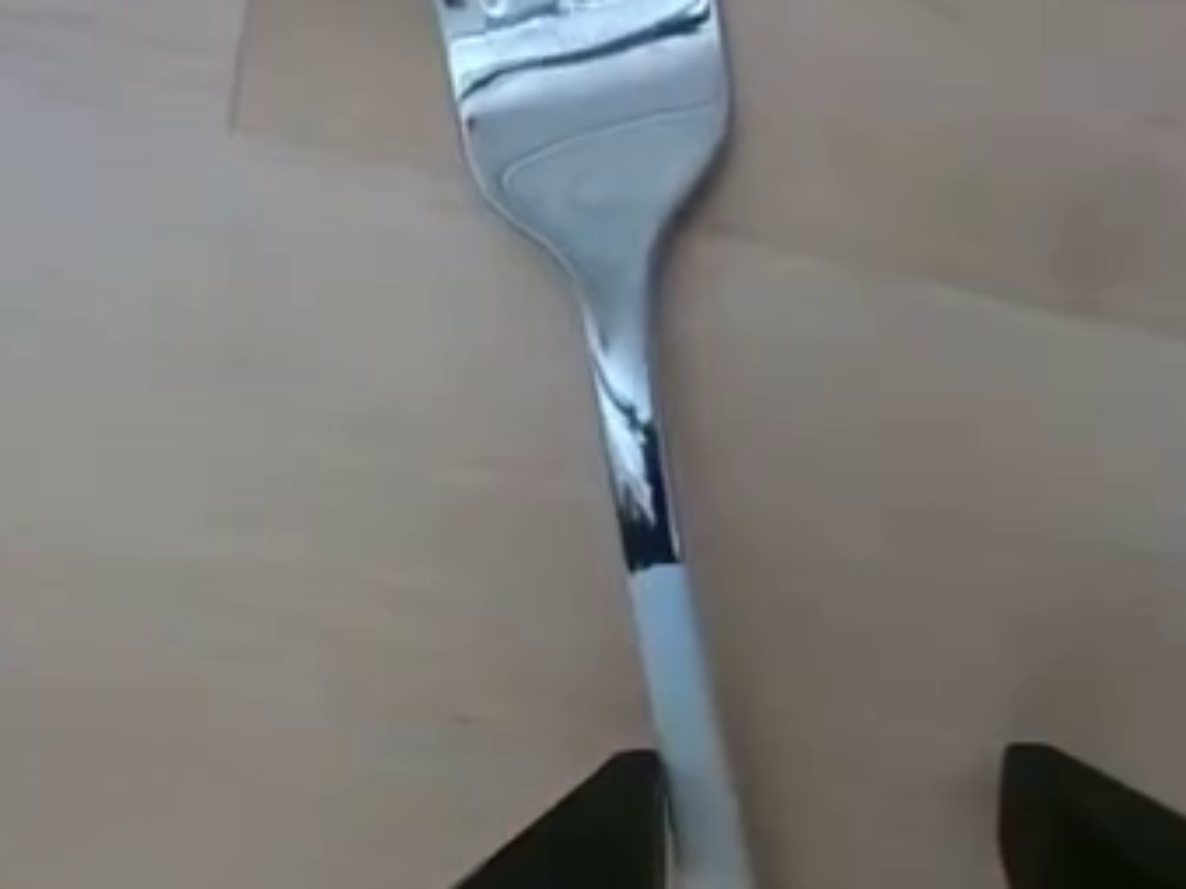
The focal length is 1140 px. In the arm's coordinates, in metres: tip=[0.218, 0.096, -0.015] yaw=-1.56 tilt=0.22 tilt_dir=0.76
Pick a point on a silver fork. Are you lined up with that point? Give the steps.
Silver fork: pixel (589, 47)
Spot straight below the gripper: (824, 783)
Error right in the picture ≈ -0.020 m
Error up in the picture ≈ 0.066 m
Picture right, in the arm's axes = (cos(yaw), sin(yaw)) = (cos(-1.56), sin(-1.56)) = (0.011, -1.000)
Picture up, in the arm's axes = (-sin(yaw), cos(yaw)) = (1.000, 0.011)
Move = error right × picture right + error up × picture up = -0.020 × (0.011, -1.000) + 0.066 × (1.000, 0.011) = (0.066, 0.021) m
Target = tip + move = (0.218, 0.096) + (0.066, 0.021) = (0.284, 0.117) m
Length of the move = √(0.066² + 0.021²) = 0.069 m
Lined up (within 0.02 m)? 0.069 ≥ 0.02, so no
